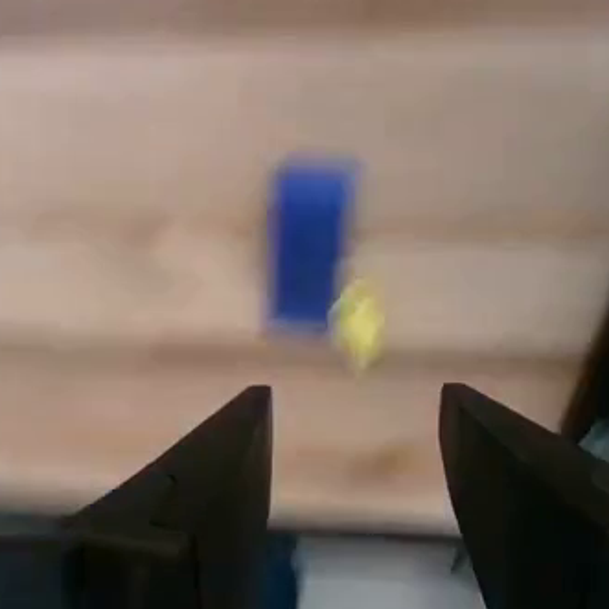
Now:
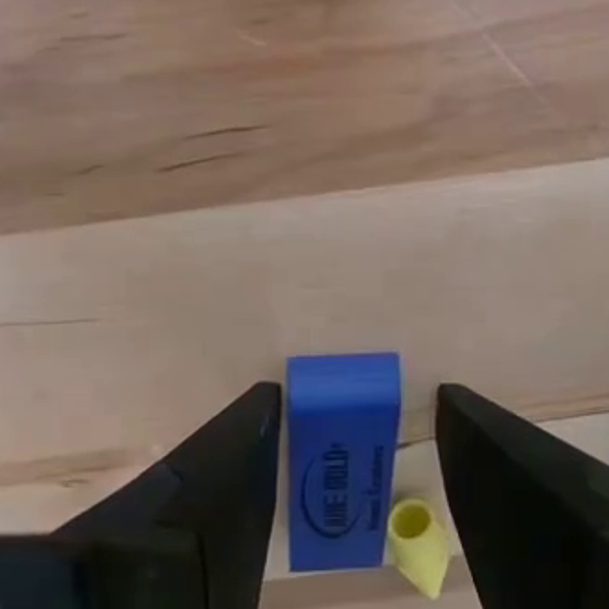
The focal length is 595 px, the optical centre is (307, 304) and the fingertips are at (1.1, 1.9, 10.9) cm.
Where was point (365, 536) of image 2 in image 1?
[319, 305]
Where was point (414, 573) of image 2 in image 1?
[352, 343]
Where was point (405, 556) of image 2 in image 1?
[346, 330]
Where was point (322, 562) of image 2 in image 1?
[290, 315]
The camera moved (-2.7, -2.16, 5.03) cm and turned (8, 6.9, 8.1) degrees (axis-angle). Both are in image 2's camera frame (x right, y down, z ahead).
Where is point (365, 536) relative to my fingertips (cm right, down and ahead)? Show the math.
Match in image 1: (319, 305)
Lens distortion: small
With the camera's turn undone = (319, 305) rotated by (-8, -6.9, -8.1) degrees = (253, 392)
Shift in y = 392 - 536 = -144 px
Pixels from centre = 392 - 304 = 88 px
Depth = (focal length · move down - pixels from centre · move ahead) / shift = (595 · (-2.16) - 88 · 5.03) / (-144) = (-1285.2 - 442.64) / (-144) = -1727.84 / (-144) = 12.0 cm
Right of the camera = (x - centre x) · depth / focal length = (365 - 307) · 12.0 / 595 = 1.2 cm
Down from the camera = (y - centre y) · depth / focal length = (536 - 304) · 12.0 / 595 = 4.7 cm
Offset = (right, down, depth) - fingertips = (1.2, 4.7, 12.0) - (1.1, 1.9, 10.9) = (0.1, 2.8, 1.1) cm
Between the fingers? no
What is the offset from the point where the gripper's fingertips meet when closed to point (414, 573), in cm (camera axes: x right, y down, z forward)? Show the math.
Match in image 1: (352, 343)
Lens distortion: small
With the camera's turn undone = (352, 343) rotated by (-8, -6.9, -8.1) degrees = (292, 426)
Shift in y = 426 - 573 = -147 px
Pixels from centre = 426 - 304 = 122 px
Depth = (focal length · move down - pixels from centre · move ahead) / shift = (595 · (-2.16) - 122 · 5.03) / (-147) = (-1285.2 - 613.66) / (-147) = -1898.86 / (-147) = 12.9 cm
Right of the camera = (x - centre x) · depth / focal length = (414 - 307) · 12.9 / 595 = 2.3 cm
Down from the camera = (y - centre y) · depth / focal length = (573 - 304) · 12.9 / 595 = 5.8 cm
Offset = (right, down, depth) - fingertips = (2.3, 5.8, 12.9) - (1.1, 1.9, 10.9) = (1.2, 3.9, 2.0) cm
Between the fingers? no
